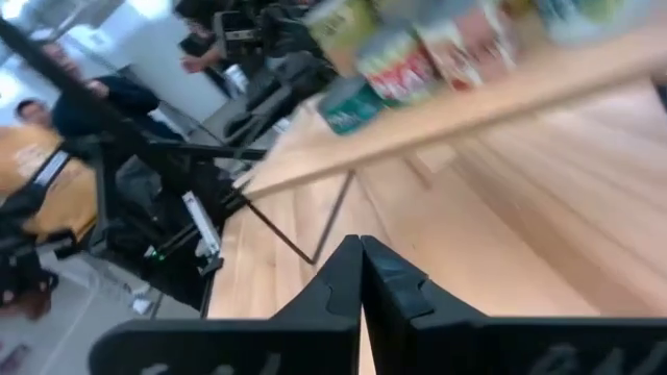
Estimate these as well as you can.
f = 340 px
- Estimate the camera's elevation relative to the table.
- 11.2 inches.
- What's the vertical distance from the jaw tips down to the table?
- 8.4 inches.
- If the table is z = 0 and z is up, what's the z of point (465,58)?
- 6.8 inches.
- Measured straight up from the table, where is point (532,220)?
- 0.0 inches.
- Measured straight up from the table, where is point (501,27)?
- 7.0 inches.
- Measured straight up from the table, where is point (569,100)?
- 5.6 inches.
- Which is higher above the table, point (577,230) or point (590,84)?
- Point (590,84).
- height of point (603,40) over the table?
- 5.8 inches.
